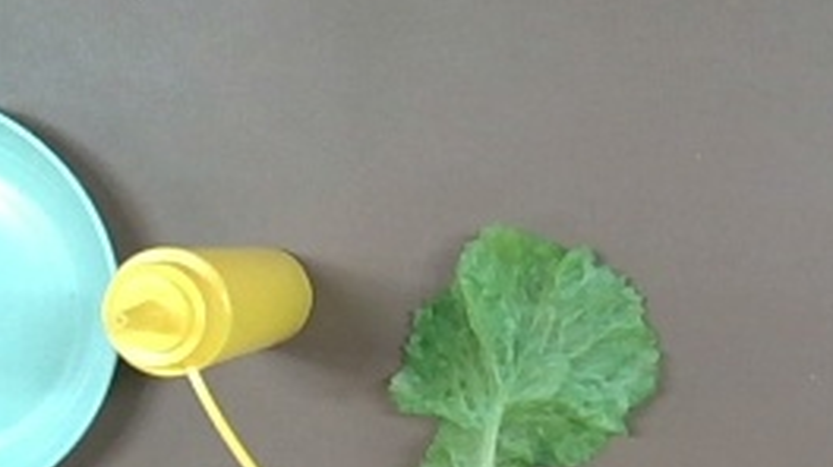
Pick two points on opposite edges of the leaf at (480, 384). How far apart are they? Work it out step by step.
Actual size: about 10.4 cm
Edge pixels: (411, 328), (580, 465)
Size in pixels = sqrt((580 - 411)^2 + (465 - 328)^2) = 218 px
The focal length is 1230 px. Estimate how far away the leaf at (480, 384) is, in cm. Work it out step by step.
Distance = focal length * actual size / size in pixels = 1230 * 10.4 / 218 = 58.7 cm
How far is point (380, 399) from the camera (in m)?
0.59
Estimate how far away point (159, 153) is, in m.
0.58
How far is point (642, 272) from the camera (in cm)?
58.2
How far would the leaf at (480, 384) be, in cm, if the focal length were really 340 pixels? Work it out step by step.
Distance = focal length * actual size / size in pixels = 340 * 10.4 / 218 = 16.2 cm
